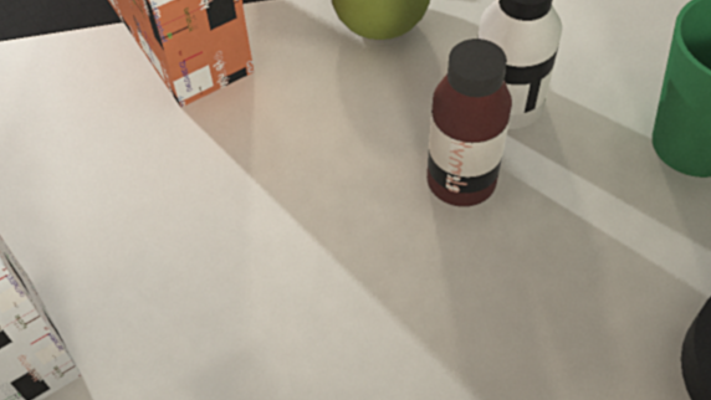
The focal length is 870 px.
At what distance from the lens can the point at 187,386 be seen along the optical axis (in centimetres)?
47.5

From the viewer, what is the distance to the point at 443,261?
516mm

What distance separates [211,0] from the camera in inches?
20.83

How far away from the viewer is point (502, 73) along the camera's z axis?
0.455m

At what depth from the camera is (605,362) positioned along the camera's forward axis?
0.480 m

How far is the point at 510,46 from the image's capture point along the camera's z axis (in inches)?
20.05

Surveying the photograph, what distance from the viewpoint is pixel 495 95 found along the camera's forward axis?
0.465m

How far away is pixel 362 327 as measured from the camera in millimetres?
493

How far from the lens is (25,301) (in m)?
0.402
